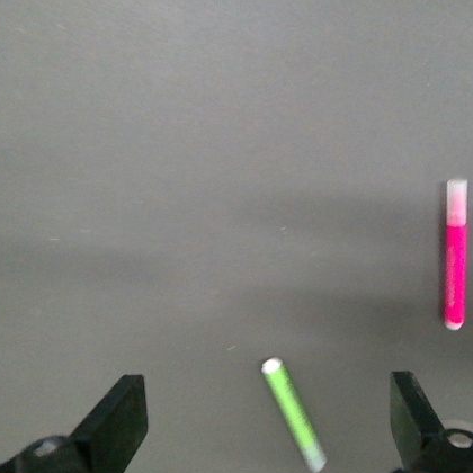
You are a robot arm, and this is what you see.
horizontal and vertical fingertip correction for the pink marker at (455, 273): 14.5 centimetres to the right, then 1.4 centimetres up
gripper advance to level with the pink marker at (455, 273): 20.9 centimetres
